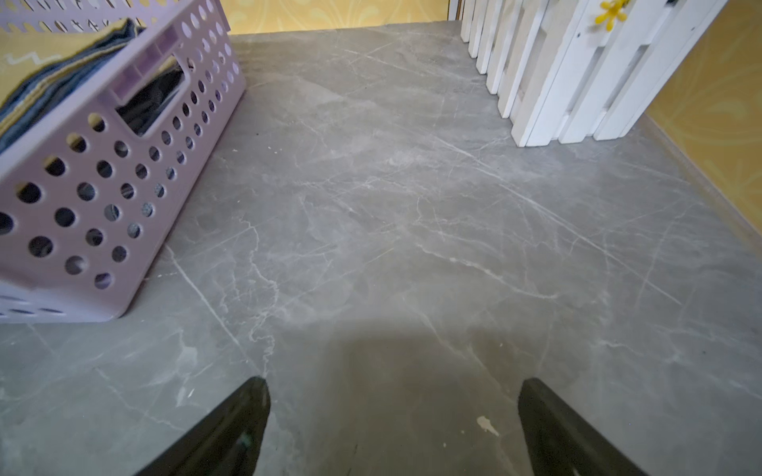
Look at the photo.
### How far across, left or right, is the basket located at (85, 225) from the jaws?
14.3 cm to the left, roughly.

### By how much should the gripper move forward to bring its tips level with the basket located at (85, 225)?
5.1 cm in the pointing direction.

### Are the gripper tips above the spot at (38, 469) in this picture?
Yes.

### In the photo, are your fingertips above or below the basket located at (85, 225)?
In the photo, the fingertips are below the basket located at (85, 225).

